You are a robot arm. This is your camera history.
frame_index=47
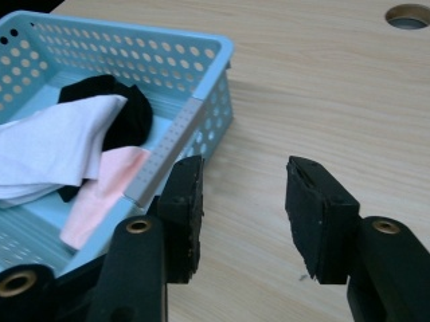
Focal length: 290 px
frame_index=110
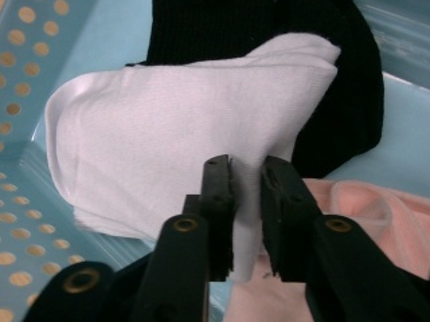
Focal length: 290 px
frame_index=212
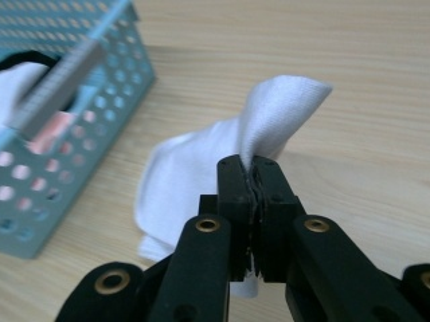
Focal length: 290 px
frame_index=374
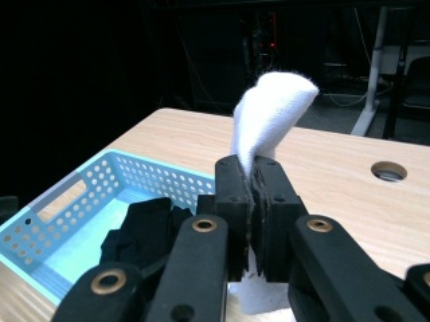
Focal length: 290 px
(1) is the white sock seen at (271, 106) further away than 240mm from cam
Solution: no
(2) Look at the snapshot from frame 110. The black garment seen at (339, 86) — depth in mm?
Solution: 116
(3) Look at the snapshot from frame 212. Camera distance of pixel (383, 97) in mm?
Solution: 221
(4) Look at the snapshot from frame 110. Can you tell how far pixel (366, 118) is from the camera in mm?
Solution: 118
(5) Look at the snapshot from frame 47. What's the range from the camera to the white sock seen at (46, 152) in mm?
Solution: 268
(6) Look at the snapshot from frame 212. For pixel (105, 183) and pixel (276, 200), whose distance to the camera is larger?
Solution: pixel (105, 183)
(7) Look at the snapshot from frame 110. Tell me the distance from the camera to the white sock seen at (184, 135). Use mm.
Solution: 113
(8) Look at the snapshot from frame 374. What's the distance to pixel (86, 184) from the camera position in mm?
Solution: 457
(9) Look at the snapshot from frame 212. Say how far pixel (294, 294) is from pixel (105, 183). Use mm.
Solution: 192
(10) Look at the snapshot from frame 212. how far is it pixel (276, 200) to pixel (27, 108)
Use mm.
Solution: 154
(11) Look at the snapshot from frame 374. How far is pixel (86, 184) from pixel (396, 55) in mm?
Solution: 1567
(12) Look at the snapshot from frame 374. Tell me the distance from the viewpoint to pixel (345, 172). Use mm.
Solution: 459
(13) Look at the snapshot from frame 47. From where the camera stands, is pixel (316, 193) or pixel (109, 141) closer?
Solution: pixel (316, 193)
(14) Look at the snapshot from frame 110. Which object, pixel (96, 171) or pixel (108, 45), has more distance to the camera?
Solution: pixel (108, 45)
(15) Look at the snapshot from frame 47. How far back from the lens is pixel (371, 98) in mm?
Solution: 267
